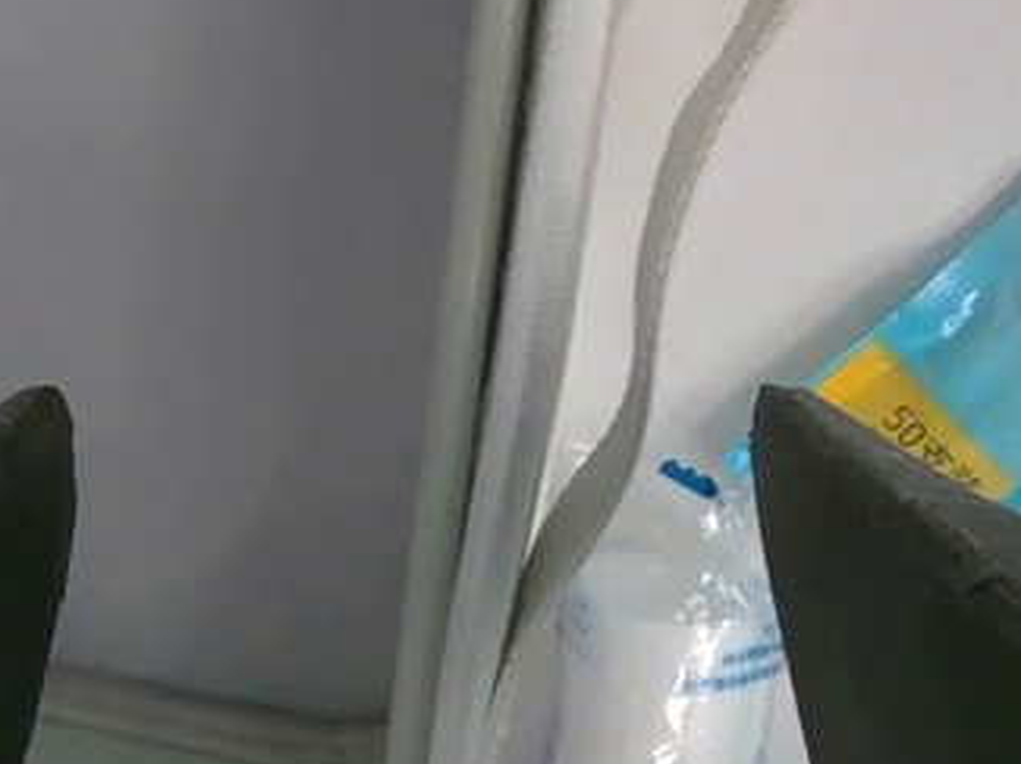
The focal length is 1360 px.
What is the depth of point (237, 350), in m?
0.229
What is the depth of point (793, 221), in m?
0.211
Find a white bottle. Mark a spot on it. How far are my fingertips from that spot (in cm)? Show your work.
Where the fingertips would meet: pixel (412, 420), depth ≈ 14.9 cm
White bottle: pixel (667, 614), depth ≈ 22.1 cm
Ahead = object depth − fingertip depth = 22.1 − 14.9 = 7.2 cm
Right of the fingertips ≈ 4.0 cm
Down from the fingertips ≈ 4.0 cm
Total distance = √(ahead² + right² + down²) = √(7.2² + 4.0² + 4.0²) = 9.2 cm
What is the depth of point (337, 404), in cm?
22.7
